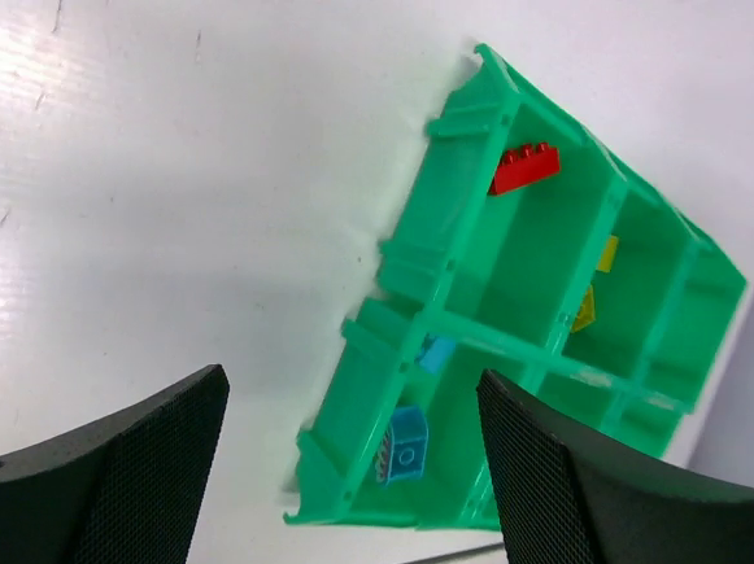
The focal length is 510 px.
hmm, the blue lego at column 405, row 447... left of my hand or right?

Right.

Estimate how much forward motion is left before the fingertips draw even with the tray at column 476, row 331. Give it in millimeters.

About 114 millimetres.

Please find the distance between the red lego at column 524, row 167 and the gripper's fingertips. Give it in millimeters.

About 269 millimetres.

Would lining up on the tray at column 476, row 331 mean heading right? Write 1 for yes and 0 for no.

1

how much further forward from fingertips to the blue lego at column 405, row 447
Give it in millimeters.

About 84 millimetres.

